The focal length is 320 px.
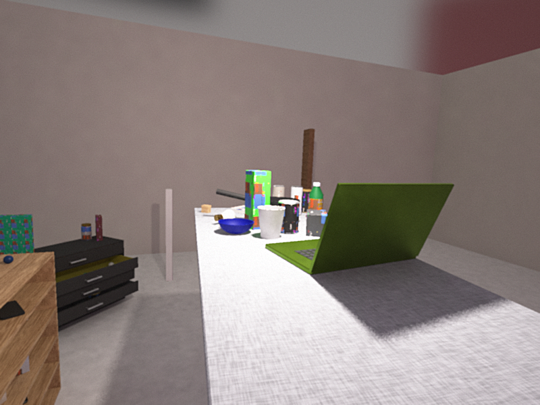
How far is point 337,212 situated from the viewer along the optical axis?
25.11 inches

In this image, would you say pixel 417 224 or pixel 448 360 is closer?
pixel 448 360

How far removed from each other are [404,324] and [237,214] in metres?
1.01

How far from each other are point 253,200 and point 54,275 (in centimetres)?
104.9

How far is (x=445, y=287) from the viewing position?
0.66 m

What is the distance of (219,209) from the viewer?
5.062ft

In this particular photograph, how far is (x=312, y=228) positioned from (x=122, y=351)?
58.70 inches

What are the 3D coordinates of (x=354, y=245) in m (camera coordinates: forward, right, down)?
(0.714, 0.189, 0.096)

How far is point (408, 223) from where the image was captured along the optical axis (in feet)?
2.50

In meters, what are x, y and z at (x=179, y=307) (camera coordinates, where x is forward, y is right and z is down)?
(2.409, -0.689, 0.796)

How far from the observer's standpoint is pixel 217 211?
148.2 cm

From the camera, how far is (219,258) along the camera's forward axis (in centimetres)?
78.9

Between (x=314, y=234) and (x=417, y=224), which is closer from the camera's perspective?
(x=417, y=224)

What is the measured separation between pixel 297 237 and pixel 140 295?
2.02m

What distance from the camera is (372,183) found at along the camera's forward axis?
643 millimetres

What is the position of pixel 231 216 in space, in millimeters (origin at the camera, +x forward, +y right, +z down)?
(1195, -143, 52)

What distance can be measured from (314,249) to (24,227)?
1.88m

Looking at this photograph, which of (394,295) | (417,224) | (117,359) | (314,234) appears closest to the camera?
(394,295)

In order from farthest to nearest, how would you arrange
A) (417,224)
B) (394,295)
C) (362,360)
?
(417,224)
(394,295)
(362,360)

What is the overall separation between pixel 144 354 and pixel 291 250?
146.2 centimetres

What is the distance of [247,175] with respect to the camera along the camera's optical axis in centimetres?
113.6

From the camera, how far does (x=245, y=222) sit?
1.12 m

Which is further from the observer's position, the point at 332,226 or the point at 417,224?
the point at 417,224
